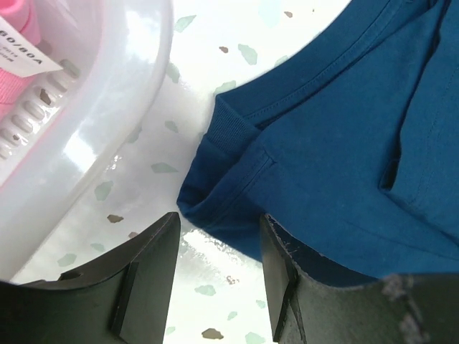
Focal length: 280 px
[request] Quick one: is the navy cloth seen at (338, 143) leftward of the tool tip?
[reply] No
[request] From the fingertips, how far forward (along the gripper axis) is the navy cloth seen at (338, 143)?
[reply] Around 4.6cm
